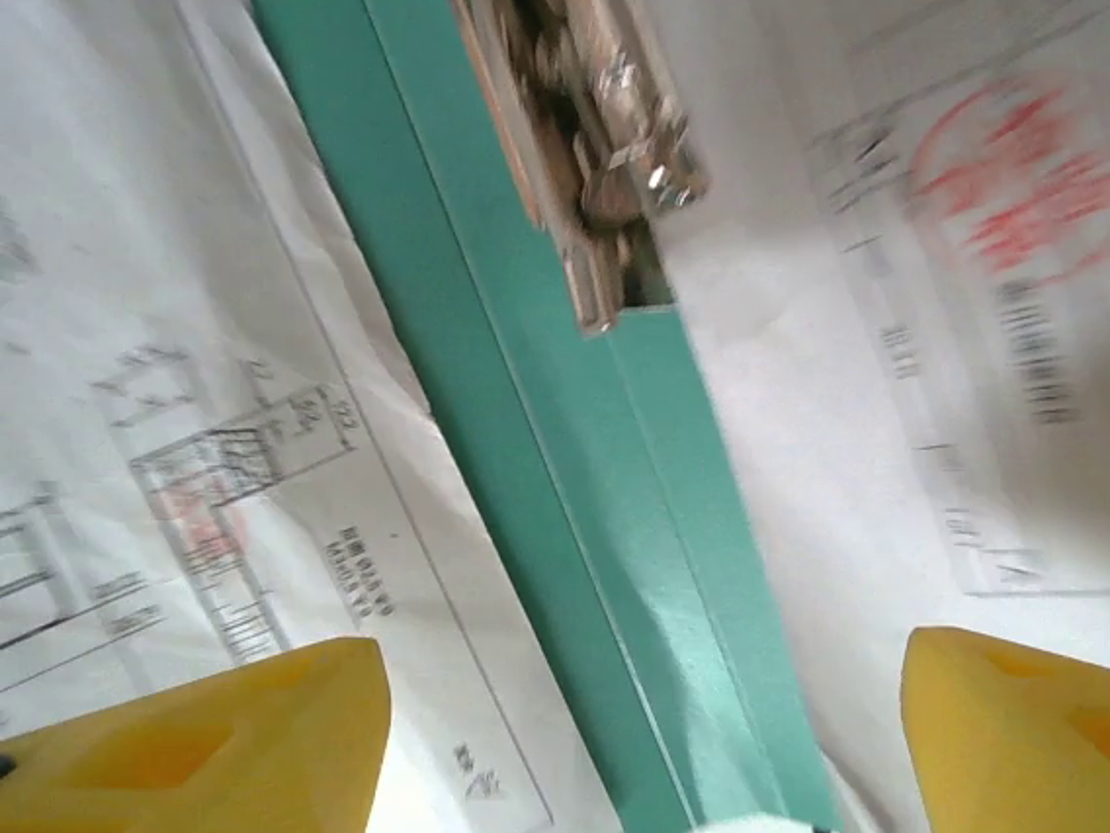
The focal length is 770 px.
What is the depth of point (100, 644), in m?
0.15
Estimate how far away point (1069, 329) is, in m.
0.10
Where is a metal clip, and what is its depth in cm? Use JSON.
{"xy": [575, 79], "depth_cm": 12.2}
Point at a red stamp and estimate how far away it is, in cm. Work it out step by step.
Position in the image: (1023, 186)
Endpoints: (969, 99), (1074, 275)
Size in the image = sqrt((1074 - 969)^2 + (275 - 99)^2) = 205 px
Real size ≈ 2.5 cm
Distance from the camera = focal length * real size / size in the image = 770 * 2.5 / 205 = 9.4 cm
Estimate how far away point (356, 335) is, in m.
0.15
